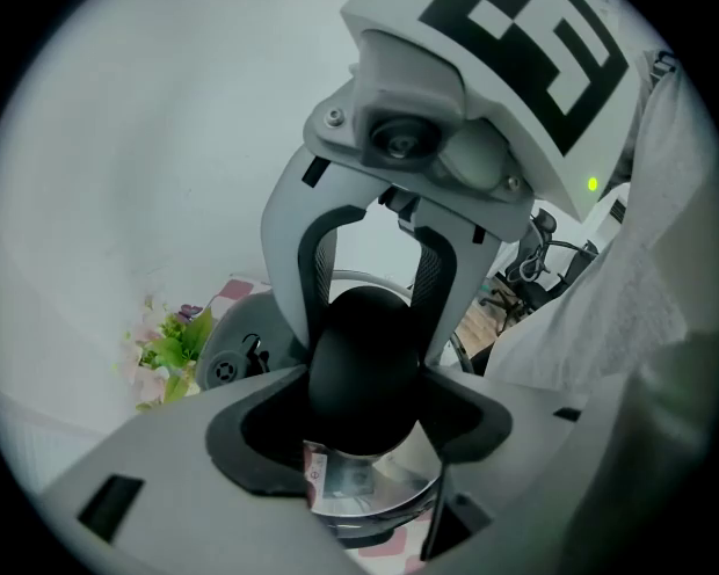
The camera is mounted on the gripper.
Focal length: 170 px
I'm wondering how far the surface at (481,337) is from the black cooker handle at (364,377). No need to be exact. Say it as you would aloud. one thousand seven hundred ninety millimetres
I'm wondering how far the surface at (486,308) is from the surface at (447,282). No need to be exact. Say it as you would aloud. two thousand fifty millimetres
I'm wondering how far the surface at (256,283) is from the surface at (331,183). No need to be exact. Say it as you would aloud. four hundred forty-four millimetres
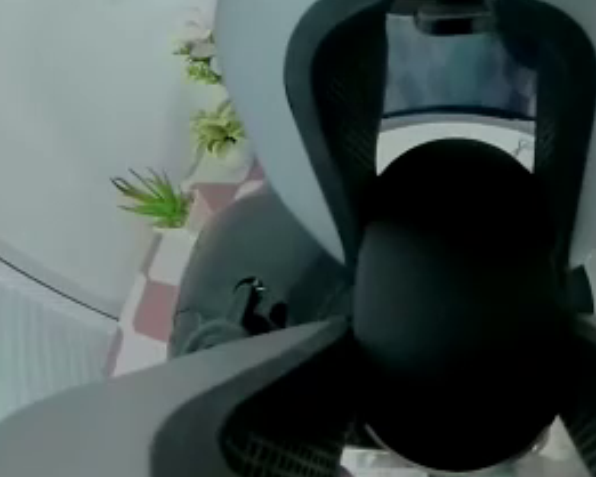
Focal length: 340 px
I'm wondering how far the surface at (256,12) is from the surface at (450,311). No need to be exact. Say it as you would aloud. ninety-five millimetres
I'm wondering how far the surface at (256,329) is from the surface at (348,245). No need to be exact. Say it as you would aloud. forty-five millimetres
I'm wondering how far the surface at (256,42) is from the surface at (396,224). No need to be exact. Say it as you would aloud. sixty-six millimetres
